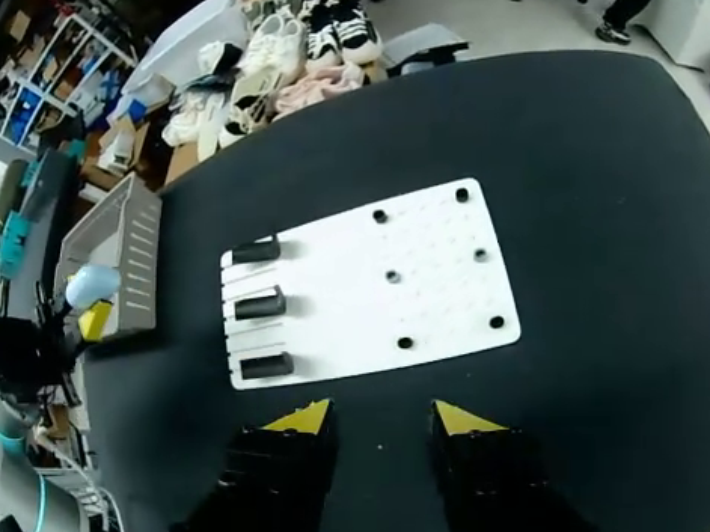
**Any idea how wide the board at column 370, row 284 is?
A. 15.8 centimetres
B. 31.6 centimetres
C. 62.9 centimetres
D. 125.5 centimetres**
A

**what is distance of the board at column 370, row 284 to the camera
A. 16.9 centimetres
B. 29.4 centimetres**
B

**Depth estimate for the basket at column 128, row 259, please.
A. 33.8 centimetres
B. 20.8 centimetres
C. 12.8 centimetres**
A

